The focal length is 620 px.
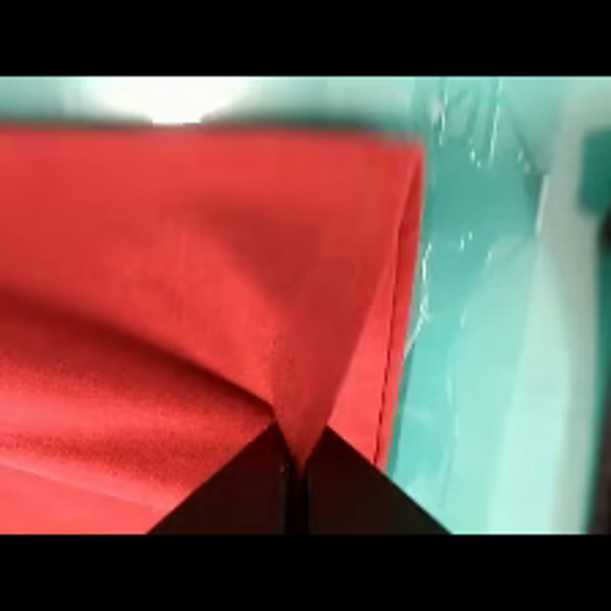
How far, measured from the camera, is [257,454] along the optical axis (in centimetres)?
13.8

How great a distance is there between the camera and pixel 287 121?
0.217 metres

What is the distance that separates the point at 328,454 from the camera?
136mm

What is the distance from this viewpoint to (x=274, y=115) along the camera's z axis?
217 millimetres
